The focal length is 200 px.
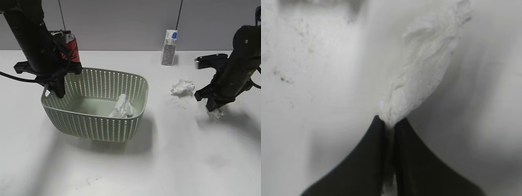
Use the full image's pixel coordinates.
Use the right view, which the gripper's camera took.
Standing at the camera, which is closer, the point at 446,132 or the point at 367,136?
the point at 367,136

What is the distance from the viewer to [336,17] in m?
0.104

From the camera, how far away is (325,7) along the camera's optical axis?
0.103 m

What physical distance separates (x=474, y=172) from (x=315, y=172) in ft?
0.339

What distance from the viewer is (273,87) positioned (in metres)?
0.114

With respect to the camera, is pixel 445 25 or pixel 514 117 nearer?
pixel 445 25

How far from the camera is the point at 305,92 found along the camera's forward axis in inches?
4.54

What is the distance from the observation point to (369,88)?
0.379ft

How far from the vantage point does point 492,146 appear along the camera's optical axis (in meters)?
0.128

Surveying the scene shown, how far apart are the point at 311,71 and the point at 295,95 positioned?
0.017 meters

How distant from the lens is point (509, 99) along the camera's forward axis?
0.119 m

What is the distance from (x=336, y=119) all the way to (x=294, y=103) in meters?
0.025

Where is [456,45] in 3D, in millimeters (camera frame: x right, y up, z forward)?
(34, 24, 108)

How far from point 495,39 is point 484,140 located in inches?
2.42

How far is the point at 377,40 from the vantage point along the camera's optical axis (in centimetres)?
10.8

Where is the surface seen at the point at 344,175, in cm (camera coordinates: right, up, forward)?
(-1.5, -2.7, 6.5)
